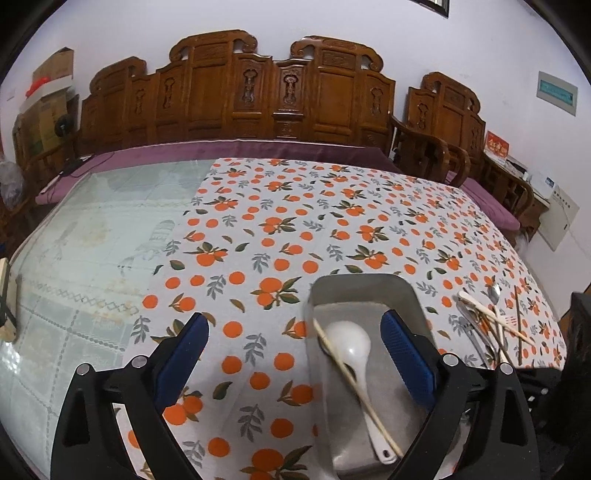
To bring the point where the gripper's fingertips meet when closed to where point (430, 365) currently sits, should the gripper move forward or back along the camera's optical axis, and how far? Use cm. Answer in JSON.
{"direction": "back", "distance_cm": 6.3}

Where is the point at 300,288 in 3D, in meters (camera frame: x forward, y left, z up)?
(0.287, -0.007, -0.047)

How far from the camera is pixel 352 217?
1.366 feet

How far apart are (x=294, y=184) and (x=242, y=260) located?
0.255 m

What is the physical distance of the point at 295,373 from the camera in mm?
206

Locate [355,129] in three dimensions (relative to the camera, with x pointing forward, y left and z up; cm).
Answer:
(109.9, -33.3, 67.8)

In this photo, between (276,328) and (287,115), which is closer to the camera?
(276,328)

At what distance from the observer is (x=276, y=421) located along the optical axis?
0.550ft

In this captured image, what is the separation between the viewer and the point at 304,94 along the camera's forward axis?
1.003 meters

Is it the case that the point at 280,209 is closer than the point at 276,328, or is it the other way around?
the point at 276,328

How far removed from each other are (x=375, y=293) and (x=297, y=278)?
0.103m

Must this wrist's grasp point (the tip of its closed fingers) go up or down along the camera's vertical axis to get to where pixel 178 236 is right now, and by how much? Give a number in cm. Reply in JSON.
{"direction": "up", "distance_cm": 5.9}

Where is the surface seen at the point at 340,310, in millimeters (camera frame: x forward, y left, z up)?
(264, -55, -71)

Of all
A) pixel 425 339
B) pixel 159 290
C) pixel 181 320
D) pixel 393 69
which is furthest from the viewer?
pixel 393 69

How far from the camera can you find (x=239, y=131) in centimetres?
107.9

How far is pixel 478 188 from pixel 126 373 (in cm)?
158.7

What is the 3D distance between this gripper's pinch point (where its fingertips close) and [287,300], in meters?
0.144

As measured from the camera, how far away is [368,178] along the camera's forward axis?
22.25 inches

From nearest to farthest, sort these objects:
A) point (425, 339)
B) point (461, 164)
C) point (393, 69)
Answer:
point (425, 339)
point (461, 164)
point (393, 69)

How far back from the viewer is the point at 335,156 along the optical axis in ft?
3.220

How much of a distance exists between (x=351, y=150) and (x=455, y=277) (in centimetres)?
93.7

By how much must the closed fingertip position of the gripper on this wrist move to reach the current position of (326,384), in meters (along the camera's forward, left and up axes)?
(0.067, -0.032, -0.098)

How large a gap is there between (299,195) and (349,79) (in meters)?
1.014

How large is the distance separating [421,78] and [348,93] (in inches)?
21.02

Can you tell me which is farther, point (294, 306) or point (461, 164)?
point (461, 164)

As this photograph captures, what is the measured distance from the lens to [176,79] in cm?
88.3

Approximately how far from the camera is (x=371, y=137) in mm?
1121
